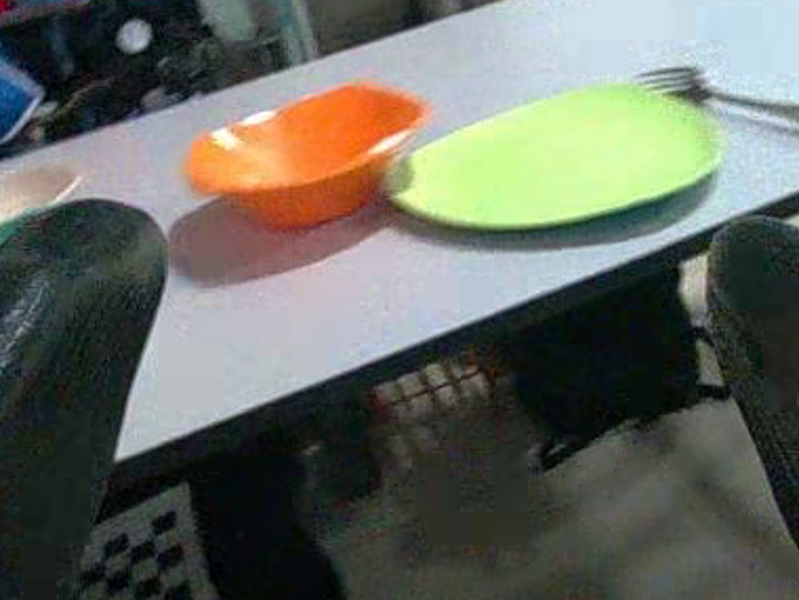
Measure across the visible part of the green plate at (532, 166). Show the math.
Real size ≈ 21.4 cm
Opposite edges: (394, 201), (711, 122)
Size in the image = √((711 - 394)² + (201 - 122)²) = 327 px
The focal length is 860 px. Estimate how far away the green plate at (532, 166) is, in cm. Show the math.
Distance = focal length · real size / size in the image = 860 · 21.4 / 327 = 56.3 cm
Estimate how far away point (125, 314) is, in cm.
8.8
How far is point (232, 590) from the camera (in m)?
0.90
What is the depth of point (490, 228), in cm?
50.2
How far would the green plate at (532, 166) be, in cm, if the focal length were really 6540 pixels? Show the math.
Distance = focal length · real size / size in the image = 6540 · 21.4 / 327 = 428.0 cm
